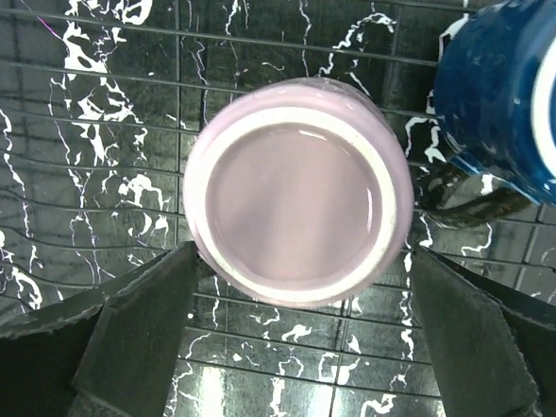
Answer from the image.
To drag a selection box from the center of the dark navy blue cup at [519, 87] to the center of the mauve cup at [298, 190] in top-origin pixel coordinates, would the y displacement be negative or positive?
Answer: positive
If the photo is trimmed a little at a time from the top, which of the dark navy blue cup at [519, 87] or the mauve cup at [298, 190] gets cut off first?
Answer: the dark navy blue cup
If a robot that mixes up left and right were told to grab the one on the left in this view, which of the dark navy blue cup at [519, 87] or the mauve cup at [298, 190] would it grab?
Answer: the dark navy blue cup
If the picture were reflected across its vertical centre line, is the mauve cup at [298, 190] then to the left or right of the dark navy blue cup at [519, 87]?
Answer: right
